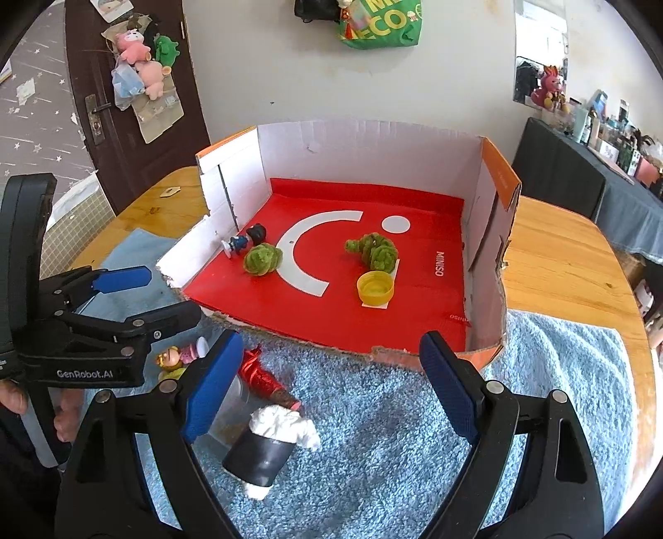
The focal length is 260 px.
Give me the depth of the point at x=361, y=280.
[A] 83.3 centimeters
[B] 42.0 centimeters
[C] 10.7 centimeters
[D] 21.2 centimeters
D
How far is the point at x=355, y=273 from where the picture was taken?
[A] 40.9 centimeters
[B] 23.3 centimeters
B
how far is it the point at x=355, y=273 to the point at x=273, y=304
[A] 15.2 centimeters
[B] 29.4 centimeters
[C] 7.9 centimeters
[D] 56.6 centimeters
C
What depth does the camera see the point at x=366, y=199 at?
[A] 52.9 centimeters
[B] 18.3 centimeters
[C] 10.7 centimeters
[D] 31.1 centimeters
D
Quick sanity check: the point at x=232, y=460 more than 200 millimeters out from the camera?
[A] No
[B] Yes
A
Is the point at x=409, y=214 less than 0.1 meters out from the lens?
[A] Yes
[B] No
B
